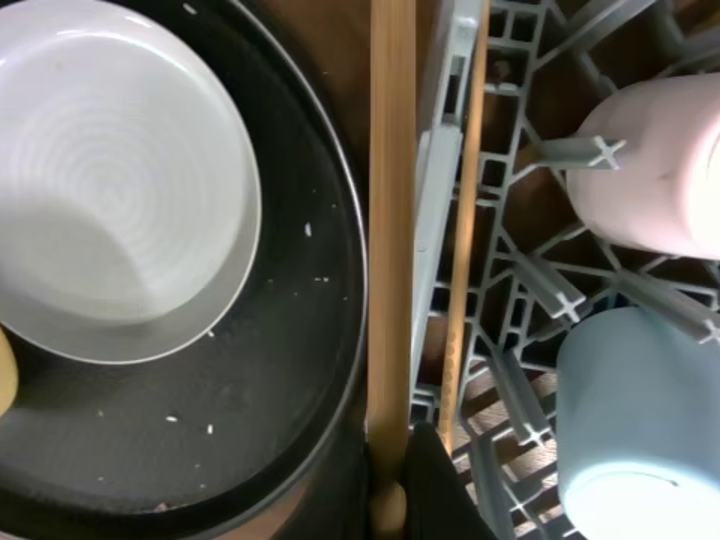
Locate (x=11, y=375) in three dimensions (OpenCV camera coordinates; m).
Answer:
(-0.193, 0.059, 0.274)

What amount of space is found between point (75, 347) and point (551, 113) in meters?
0.28

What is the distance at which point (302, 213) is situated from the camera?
0.26 meters

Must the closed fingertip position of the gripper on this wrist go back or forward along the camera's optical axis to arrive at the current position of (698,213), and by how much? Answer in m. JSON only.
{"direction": "forward", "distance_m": 0.049}

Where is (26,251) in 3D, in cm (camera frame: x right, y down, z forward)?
(-19.3, -1.1, 28.6)

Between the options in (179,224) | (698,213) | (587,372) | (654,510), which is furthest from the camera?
(179,224)

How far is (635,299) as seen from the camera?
0.22 m

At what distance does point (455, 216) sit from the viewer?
0.784ft

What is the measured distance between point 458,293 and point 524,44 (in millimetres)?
121

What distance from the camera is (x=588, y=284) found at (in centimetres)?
24.4

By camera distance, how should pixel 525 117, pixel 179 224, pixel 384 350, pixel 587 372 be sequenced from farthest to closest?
pixel 179 224 > pixel 525 117 > pixel 587 372 > pixel 384 350

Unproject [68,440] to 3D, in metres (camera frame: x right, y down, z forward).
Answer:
(-0.186, 0.109, 0.316)

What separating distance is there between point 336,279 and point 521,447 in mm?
143

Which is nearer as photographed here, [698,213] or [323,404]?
[698,213]

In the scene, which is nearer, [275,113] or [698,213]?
[698,213]

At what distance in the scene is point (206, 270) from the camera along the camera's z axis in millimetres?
276

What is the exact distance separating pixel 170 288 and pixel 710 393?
0.27 m

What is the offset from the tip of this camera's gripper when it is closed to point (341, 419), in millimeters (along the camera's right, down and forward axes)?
(-13, 49, 177)

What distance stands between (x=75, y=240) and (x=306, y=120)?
0.15m

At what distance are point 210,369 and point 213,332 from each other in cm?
2.4

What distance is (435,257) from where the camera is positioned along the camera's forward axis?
167 millimetres

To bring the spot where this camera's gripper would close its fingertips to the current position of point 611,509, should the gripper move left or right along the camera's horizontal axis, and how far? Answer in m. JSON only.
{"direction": "right", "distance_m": 0.089}

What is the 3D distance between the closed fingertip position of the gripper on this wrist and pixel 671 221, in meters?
0.12

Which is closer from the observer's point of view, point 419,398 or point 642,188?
point 642,188

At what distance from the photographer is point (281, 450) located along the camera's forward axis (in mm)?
299

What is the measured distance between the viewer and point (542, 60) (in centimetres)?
22.0

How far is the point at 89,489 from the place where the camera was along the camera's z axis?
0.32m
